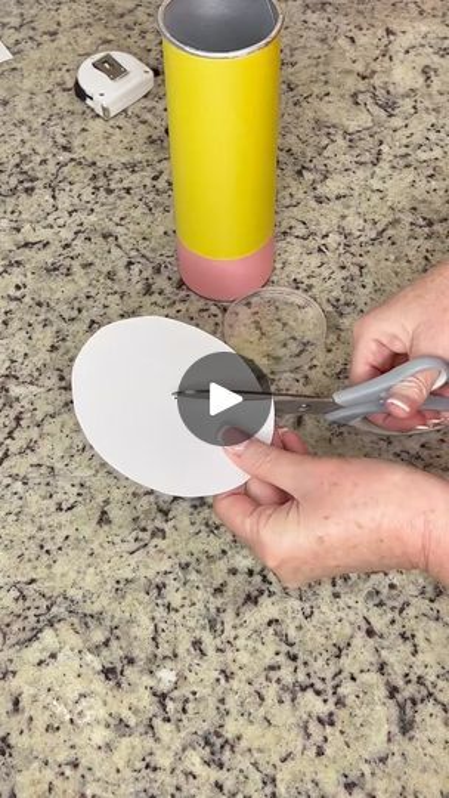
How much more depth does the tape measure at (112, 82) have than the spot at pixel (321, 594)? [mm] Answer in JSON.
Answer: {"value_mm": 235}
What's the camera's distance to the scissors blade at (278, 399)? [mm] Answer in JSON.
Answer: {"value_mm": 994}
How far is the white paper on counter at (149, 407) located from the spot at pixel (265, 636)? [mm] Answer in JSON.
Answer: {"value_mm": 186}
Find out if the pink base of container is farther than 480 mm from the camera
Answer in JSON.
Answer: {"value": true}
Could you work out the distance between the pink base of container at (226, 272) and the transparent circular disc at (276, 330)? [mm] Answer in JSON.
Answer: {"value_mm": 60}
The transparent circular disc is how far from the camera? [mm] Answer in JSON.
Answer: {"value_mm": 1054}
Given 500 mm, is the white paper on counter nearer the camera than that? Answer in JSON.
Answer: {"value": false}
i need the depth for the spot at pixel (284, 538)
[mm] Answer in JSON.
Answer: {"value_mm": 913}
